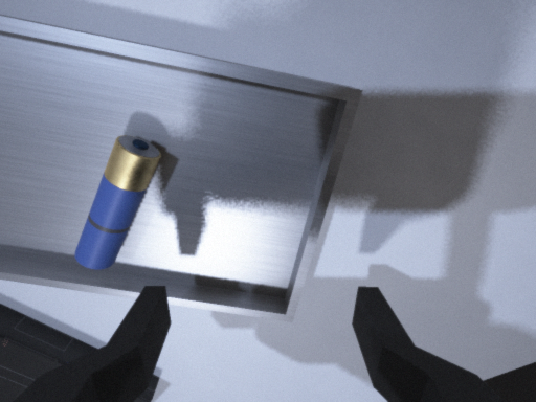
1. What forward advance puts the fingertips level with the surface at x=3, y=174? (Unit: cm) Return JSON.
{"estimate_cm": 2.4}
2. sideways + vertical offset from gripper axis to the battery
(Unit: cm) Return JSON. Positive means right and up.
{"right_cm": -4.8, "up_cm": 3.7}
3. How far are you from the surface at x=486, y=99? Measure from the fingertips. (Unit: cm) Return JSON.
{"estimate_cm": 10.4}
4. Does the tray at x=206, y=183 lie on the left-hand or right-hand side of the gripper? Return JSON.
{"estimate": "left"}
5. left shift needed to align gripper with the surface at x=3, y=174? Return JSON.
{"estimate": true}
